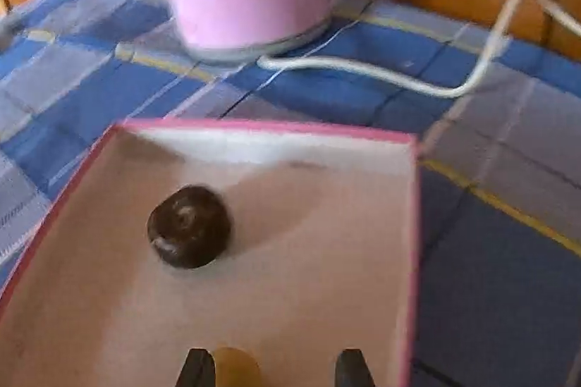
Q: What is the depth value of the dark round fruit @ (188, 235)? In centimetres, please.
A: ~19.8 cm
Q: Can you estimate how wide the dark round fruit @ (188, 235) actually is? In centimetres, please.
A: ~4.1 cm
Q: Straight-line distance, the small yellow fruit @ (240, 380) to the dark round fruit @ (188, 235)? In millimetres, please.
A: ~74 mm
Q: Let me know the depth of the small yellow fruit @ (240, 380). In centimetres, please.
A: ~15.6 cm
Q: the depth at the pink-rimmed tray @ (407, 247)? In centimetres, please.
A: ~17.6 cm
